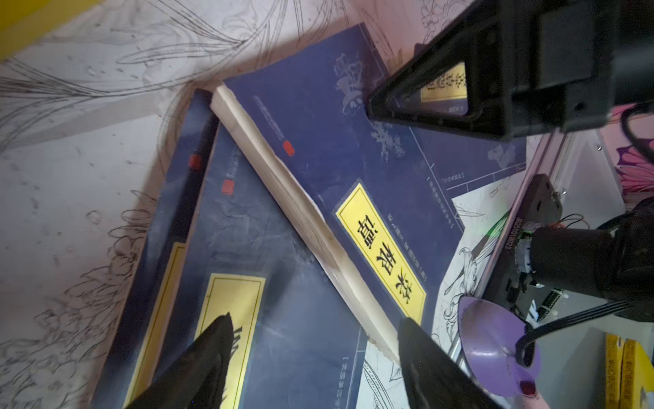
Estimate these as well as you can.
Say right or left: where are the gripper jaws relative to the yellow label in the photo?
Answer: Left
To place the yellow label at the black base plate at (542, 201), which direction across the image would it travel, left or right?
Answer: Right
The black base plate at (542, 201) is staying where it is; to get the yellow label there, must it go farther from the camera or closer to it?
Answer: Farther
